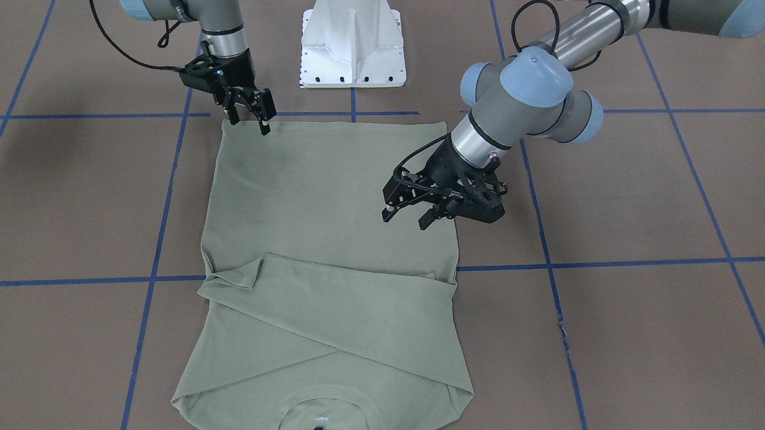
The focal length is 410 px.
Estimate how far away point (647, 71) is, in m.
1.103
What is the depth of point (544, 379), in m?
0.758
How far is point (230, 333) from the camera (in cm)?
76.8
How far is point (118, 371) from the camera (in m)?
0.737
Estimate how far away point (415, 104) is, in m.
1.016
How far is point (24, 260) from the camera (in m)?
0.814
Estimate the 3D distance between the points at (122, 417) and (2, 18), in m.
1.075
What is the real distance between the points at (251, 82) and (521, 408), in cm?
80.0
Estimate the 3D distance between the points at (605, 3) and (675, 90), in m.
0.534
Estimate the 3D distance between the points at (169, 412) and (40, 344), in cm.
27.9
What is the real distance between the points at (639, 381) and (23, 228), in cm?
124.6
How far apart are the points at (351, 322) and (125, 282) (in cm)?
45.1
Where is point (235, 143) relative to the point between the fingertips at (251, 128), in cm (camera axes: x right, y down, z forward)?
-4.7, 2.6, 3.0
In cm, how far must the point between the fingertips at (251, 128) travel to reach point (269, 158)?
7.5
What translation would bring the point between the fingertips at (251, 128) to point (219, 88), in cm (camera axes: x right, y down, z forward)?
-5.1, -7.4, -4.8
